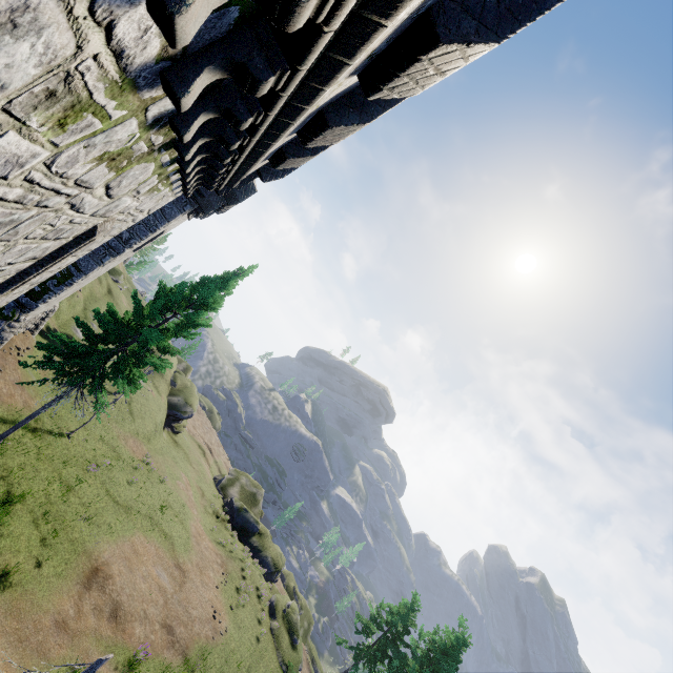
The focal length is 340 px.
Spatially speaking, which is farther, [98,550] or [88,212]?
[98,550]

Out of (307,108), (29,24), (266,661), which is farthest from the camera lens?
(266,661)

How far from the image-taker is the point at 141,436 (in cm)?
3378

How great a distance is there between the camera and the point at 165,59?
213 centimetres

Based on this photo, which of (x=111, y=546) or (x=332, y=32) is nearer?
(x=332, y=32)

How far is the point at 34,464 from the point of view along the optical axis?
1750 centimetres

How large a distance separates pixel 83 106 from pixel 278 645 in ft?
123

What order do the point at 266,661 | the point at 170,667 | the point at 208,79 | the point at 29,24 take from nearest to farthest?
the point at 29,24, the point at 208,79, the point at 170,667, the point at 266,661

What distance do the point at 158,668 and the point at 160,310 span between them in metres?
18.5

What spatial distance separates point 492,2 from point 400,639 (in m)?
36.4

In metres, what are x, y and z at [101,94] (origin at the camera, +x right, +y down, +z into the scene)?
(-1.43, -1.48, 2.05)

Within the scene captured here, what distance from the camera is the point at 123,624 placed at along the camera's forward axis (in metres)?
16.6

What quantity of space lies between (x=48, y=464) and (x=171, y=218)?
1530 cm

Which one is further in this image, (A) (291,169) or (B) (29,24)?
(A) (291,169)

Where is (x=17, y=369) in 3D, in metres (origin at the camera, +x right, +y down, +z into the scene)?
(-19.64, 2.04, 20.70)

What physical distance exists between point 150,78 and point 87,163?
121 centimetres

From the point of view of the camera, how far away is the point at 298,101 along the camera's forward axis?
339 centimetres

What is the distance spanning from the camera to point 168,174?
5535mm

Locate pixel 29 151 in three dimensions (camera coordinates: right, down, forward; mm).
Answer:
(-1984, -1194, 2178)

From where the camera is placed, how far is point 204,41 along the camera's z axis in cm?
222

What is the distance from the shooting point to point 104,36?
160 cm

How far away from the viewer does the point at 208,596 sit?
2520 cm

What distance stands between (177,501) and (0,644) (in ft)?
71.9
